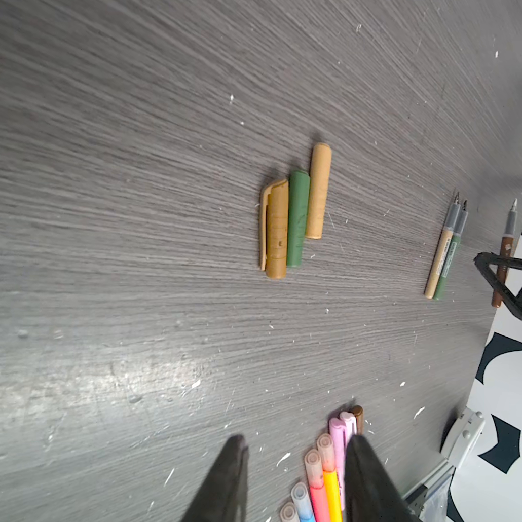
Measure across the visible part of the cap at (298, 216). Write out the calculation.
Real size ≈ 5.8 cm
Opposite edges: (297, 266), (299, 170)
Size in the image = √((299 - 297)² + (266 - 170)²) = 96 px
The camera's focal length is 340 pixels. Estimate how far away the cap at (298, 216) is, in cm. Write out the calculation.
Depth = focal length · real size / size in the image = 340 · 5.8 / 96 = 20.5 cm
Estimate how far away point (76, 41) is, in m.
0.128
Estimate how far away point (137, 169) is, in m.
0.154
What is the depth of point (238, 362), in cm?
22.9
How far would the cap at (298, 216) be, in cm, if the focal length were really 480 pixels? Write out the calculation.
Depth = focal length · real size / size in the image = 480 · 5.8 / 96 = 29.0 cm
